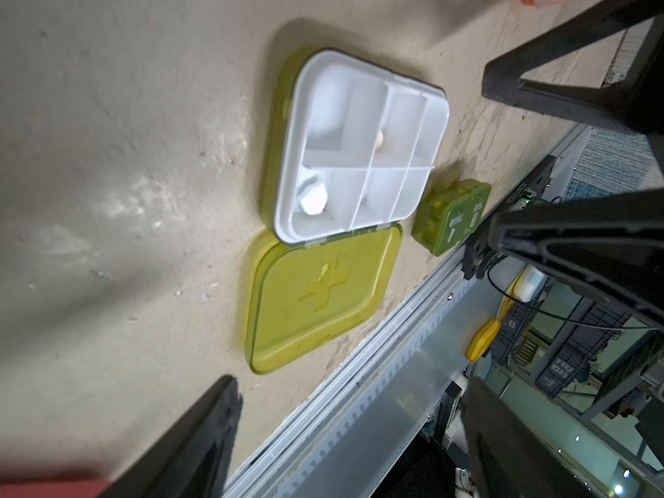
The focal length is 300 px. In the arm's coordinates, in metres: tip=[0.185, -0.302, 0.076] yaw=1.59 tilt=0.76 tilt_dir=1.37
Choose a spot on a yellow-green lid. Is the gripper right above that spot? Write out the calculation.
Yellow-green lid: pixel (319, 285)
Spot straight below the gripper: (268, 292)
Offset right in the image ≈ 0.028 m
Offset up in the image ≈ -0.018 m (measured in the arm's xy plane; from this camera angle, the point appears above the landing spot)
Image right, in the arm's axes = (cos(yaw), sin(yaw)) = (cos(1.59), sin(1.59)) = (-0.019, 1.000)
Image up, in the arm's axes = (-sin(yaw), cos(yaw)) = (-1.000, -0.019)
Move = offset right * image right + offset up * image up = 0.028 * (-0.019, 1.000) + (-0.018) * (-1.000, -0.019) = (0.017, 0.028) m
Goal = tip + move = (0.185, -0.302) + (0.017, 0.028) = (0.202, -0.274) m
Distance to move = sqrt(0.017^2 + 0.028^2) = 0.033 m
Lined up (within 0.02 m)? 0.033 >= 0.02, so no
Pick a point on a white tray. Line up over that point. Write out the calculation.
White tray: pixel (354, 101)
Spot straight below the gripper: (268, 292)
Offset right in the image ≈ 0.047 m
Offset up in the image ≈ 0.066 m
Image right, in the arm's axes = (cos(yaw), sin(yaw)) = (cos(1.59), sin(1.59)) = (-0.019, 1.000)
Image up, in the arm's axes = (-sin(yaw), cos(yaw)) = (-1.000, -0.019)
Move = offset right * image right + offset up * image up = 0.047 * (-0.019, 1.000) + 0.066 * (-1.000, -0.019) = (-0.067, 0.046) m
Goal = tip + move = (0.185, -0.302) + (-0.067, 0.046) = (0.118, -0.256) m
Distance to move = sqrt((-0.067)^2 + 0.046^2) = 0.081 m
Lined up to begin with (within 0.02 m)? 0.081 >= 0.02, so no
